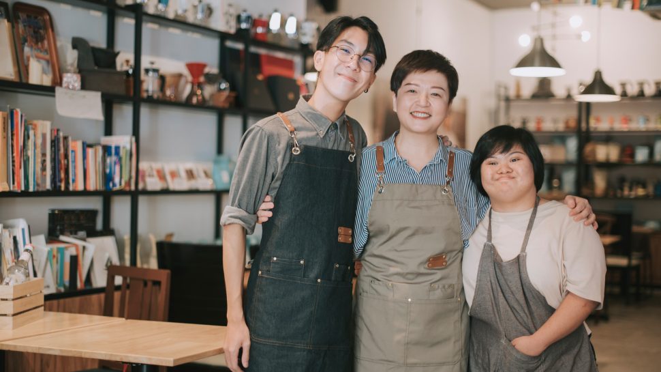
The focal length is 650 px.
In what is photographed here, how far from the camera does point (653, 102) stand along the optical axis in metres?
9.00

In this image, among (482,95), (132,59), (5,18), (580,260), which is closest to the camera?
(580,260)

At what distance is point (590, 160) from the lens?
351 inches

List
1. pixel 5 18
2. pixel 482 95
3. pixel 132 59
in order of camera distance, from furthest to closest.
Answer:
pixel 482 95 → pixel 132 59 → pixel 5 18

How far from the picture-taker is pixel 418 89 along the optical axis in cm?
218

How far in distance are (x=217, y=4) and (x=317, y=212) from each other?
3192mm

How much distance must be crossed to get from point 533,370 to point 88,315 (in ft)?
5.88

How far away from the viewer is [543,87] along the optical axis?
31.0 ft

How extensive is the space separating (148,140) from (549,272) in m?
3.18

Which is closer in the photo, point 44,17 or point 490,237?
point 490,237

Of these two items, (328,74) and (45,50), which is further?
(45,50)

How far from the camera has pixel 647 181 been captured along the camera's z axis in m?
8.72

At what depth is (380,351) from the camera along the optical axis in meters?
2.08

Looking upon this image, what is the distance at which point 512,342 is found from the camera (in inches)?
82.4

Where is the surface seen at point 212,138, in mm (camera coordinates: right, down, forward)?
(-911, -370, 5016)

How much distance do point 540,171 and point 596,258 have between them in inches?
13.8

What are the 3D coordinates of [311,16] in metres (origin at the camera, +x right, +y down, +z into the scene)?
(-0.21, -1.86, 7.09)

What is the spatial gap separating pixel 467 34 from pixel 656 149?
303 centimetres

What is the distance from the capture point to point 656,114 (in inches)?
353

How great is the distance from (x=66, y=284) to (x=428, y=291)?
95.3 inches

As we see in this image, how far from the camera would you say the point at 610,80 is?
9.32 m

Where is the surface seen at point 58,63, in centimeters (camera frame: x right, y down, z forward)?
(-154, -69, 366)
